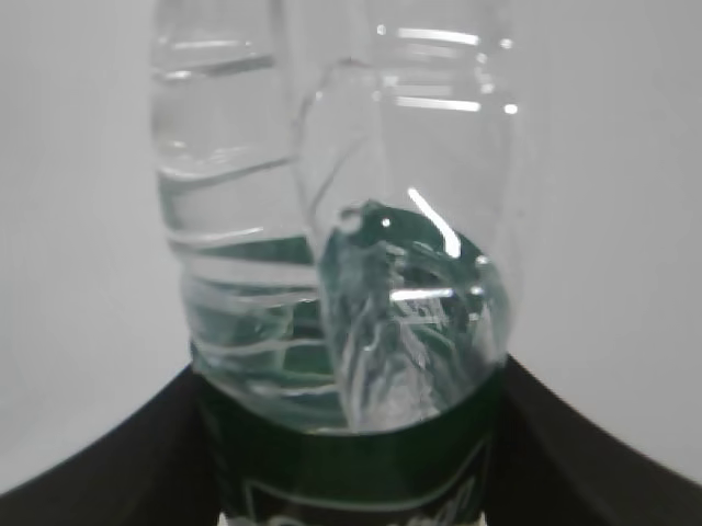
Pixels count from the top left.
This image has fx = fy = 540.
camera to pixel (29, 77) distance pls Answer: Roughly 10.8 in.
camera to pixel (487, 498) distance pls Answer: Roughly 4.0 in.
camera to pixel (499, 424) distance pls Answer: Roughly 3.7 in.
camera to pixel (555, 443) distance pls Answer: Roughly 3.0 in.
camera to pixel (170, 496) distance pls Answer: Roughly 3.0 in.
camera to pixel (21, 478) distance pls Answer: Roughly 9.5 in.
